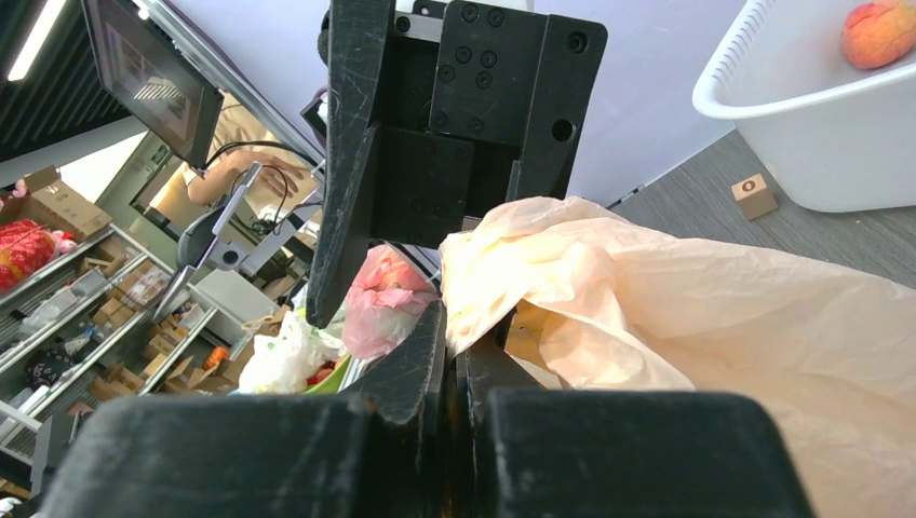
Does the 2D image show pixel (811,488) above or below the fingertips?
Below.
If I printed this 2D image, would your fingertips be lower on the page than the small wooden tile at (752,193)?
Yes.
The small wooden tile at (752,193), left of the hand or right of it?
Right.
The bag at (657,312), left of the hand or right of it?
Right.
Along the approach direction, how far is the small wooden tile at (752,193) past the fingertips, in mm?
About 267mm.
